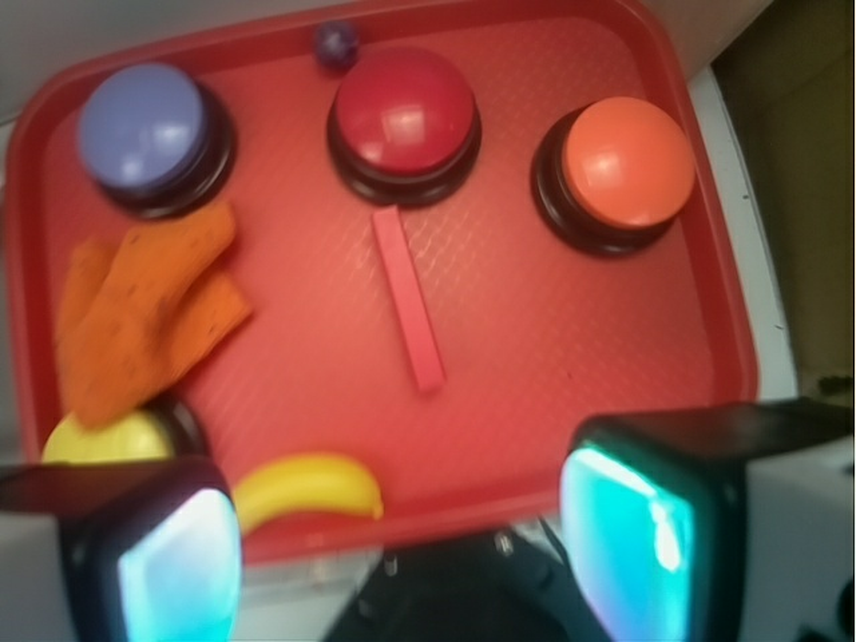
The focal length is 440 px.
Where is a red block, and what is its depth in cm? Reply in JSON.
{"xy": [407, 297], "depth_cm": 24.5}
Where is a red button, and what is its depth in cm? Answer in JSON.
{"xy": [404, 119], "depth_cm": 23.4}
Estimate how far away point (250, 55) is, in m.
0.266
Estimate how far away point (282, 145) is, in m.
0.269
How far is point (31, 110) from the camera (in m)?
0.258
